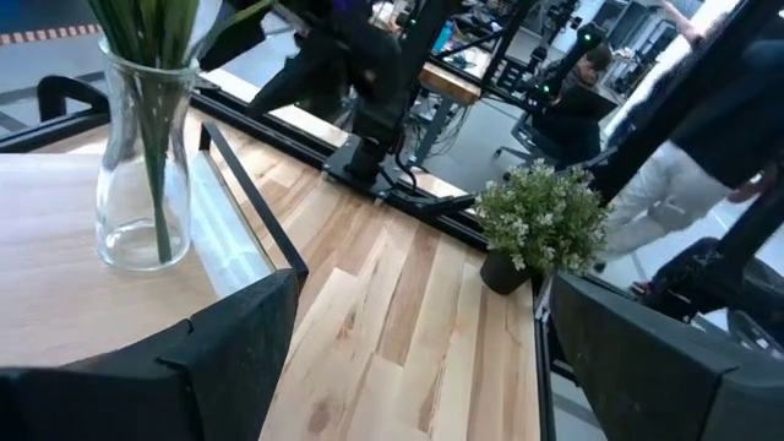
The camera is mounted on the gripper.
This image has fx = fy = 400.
Operator: what's the forward distance to the vase at (x=142, y=203) from the fingertips along the gripper's axis
I need it in m.
Robot: 0.138m.
Operator: gripper has to go left to reach the vase at (x=142, y=203)?
Robot: Yes.
